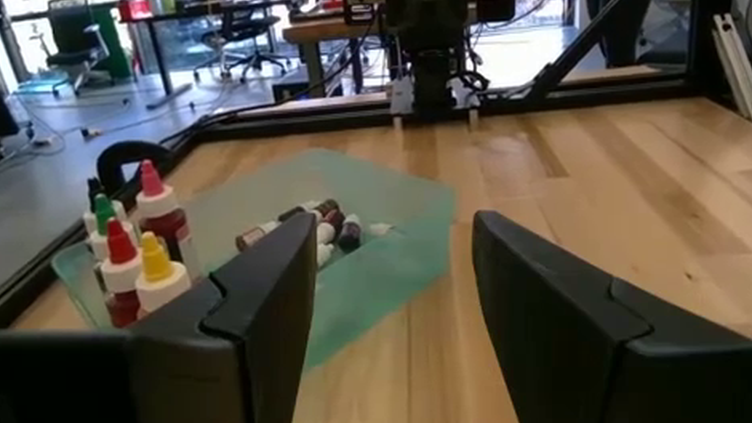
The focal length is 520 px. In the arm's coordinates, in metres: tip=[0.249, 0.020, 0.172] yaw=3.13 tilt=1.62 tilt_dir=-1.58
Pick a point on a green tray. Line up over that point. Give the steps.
Green tray: pixel (370, 279)
Where the gripper would land: below the image
Error right in the image: about -0.016 m
Error up in the image: about 0.206 m
Image right, in the arm's axes = (cos(yaw), sin(yaw)) = (cos(3.13), sin(3.13)) = (-1.000, 0.012)
Image up, in the arm's axes = (-sin(yaw), cos(yaw)) = (-0.012, -1.000)
Move = error right * image right + error up * image up = -0.016 * (-1.000, 0.012) + 0.206 * (-0.012, -1.000) = (0.014, -0.206) m
New position = tip + move = (0.249, 0.020) + (0.014, -0.206) = (0.263, -0.186) m
Length of the move = sqrt(0.014^2 + (-0.206)^2) = 0.206 m
Lined up to begin with (within 0.02 m)? 0.206 >= 0.02, so no
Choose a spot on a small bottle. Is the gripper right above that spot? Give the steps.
Small bottle: pixel (120, 268)
Where the gripper would land: below the image
Error right in the image: about -0.153 m
Error up in the image: about 0.158 m
Image right, in the arm's axes = (cos(yaw), sin(yaw)) = (cos(3.13), sin(3.13)) = (-1.000, 0.012)
Image up, in the arm's axes = (-sin(yaw), cos(yaw)) = (-0.012, -1.000)
Move = error right * image right + error up * image up = -0.153 * (-1.000, 0.012) + 0.158 * (-0.012, -1.000) = (0.151, -0.160) m
New position = tip + move = (0.249, 0.020) + (0.151, -0.160) = (0.400, -0.140) m
Length of the move = sqrt(0.151^2 + (-0.160)^2) = 0.220 m
Lined up (within 0.02 m)? 0.220 >= 0.02, so no
